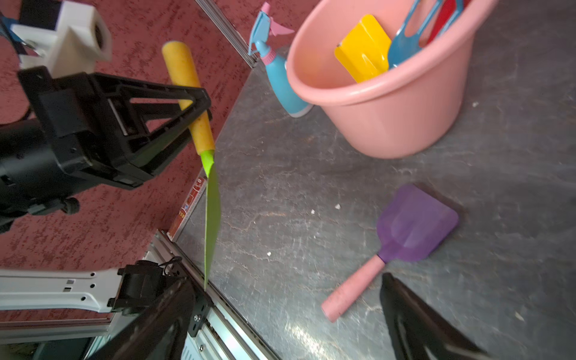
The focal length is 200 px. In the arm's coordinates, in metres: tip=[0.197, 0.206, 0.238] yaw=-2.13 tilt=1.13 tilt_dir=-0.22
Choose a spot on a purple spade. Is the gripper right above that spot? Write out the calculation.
Purple spade: pixel (417, 220)
Going straight down, the gripper lands at: (391, 306)
Offset right in the image ≈ 0.057 m
Offset up in the image ≈ 0.089 m
Image right, in the arm's axes = (cos(yaw), sin(yaw)) = (cos(-2.13), sin(-2.13)) = (-0.531, -0.848)
Image up, in the arm's axes = (-sin(yaw), cos(yaw)) = (0.848, -0.531)
Move = offset right × image right + offset up × image up = 0.057 × (-0.531, -0.848) + 0.089 × (0.848, -0.531) = (0.045, -0.096) m
New position = tip + move = (0.197, 0.206) + (0.045, -0.096) = (0.242, 0.110) m
Distance to move = √(0.045² + (-0.096)²) = 0.106 m
Lined up (within 0.02 m)? 0.106 ≥ 0.02, so no
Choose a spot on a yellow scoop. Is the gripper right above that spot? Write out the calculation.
Yellow scoop: pixel (361, 53)
Going straight down, the gripper lands at: (391, 306)
Offset right in the image ≈ 0.058 m, ignoring height (the point only appears left of the landing spot because of the viewpoint)
Offset up in the image ≈ 0.320 m
Image right, in the arm's axes = (cos(yaw), sin(yaw)) = (cos(-2.13), sin(-2.13)) = (-0.531, -0.848)
Image up, in the arm's axes = (-sin(yaw), cos(yaw)) = (0.848, -0.531)
Move = offset right × image right + offset up × image up = 0.058 × (-0.531, -0.848) + 0.320 × (0.848, -0.531) = (0.241, -0.219) m
New position = tip + move = (0.197, 0.206) + (0.241, -0.219) = (0.438, -0.013) m
Distance to move = √(0.241² + (-0.219)²) = 0.326 m
Lined up (within 0.02 m)? 0.326 ≥ 0.02, so no
